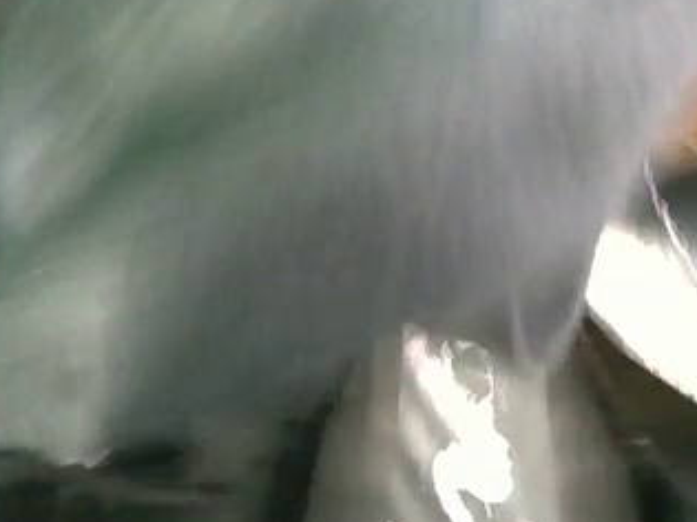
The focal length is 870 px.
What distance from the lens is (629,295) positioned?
0.538 ft

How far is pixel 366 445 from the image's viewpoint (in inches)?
4.11

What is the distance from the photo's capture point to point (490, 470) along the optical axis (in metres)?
0.201

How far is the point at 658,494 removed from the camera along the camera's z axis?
61mm

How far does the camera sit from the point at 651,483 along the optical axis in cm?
6.5

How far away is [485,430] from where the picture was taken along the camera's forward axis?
0.647ft

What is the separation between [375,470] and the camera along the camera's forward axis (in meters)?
0.113

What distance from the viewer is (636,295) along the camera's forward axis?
0.536 ft

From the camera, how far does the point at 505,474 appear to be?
0.654 ft
